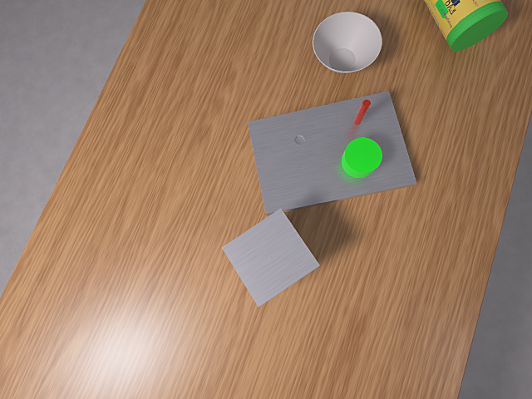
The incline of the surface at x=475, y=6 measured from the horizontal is 23°.
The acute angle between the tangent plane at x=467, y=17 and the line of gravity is 46°.
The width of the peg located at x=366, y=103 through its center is 1 cm.
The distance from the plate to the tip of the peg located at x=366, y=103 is 5 cm.
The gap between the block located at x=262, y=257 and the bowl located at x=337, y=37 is 21 cm.
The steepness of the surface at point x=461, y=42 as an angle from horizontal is 90°.
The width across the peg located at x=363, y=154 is 5 cm.
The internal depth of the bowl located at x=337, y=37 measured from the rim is 4 cm.
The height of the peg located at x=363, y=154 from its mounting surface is 3 cm.
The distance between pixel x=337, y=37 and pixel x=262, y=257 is 34 cm.
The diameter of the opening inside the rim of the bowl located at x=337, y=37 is 9 cm.
